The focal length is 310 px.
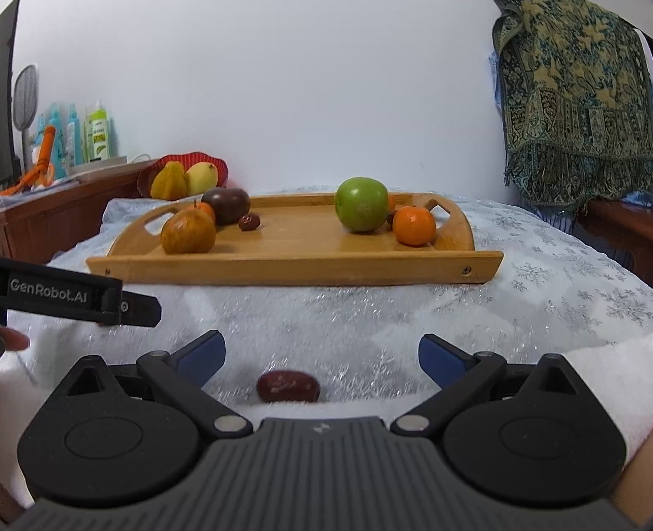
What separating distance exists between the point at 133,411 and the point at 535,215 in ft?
2.19

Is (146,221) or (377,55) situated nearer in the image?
(146,221)

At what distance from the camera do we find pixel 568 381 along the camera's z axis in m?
0.06

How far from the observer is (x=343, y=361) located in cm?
17.3

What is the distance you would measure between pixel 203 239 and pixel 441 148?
2.164 ft

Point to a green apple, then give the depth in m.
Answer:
(361, 204), 0.307 m

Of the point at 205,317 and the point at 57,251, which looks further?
the point at 57,251

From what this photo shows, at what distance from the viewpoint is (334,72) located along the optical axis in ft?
2.17

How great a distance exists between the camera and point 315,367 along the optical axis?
0.555 feet

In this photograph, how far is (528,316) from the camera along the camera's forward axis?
0.19m

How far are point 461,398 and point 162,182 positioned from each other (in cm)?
64.7

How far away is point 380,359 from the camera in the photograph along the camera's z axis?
0.561 ft

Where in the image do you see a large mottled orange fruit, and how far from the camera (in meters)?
(187, 232), 0.244 meters

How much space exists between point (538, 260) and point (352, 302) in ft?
0.69

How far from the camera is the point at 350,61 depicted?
25.40 inches

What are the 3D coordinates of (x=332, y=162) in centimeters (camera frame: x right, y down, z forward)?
(1.4, -25.7, 74.9)

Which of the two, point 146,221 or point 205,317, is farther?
point 146,221

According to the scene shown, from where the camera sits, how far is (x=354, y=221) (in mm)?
318

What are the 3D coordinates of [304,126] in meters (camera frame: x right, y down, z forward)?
(-0.054, -0.343, 0.720)

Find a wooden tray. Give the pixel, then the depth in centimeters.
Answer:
(285, 264), 23.1 centimeters

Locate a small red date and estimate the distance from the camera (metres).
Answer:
(248,222), 0.351 metres
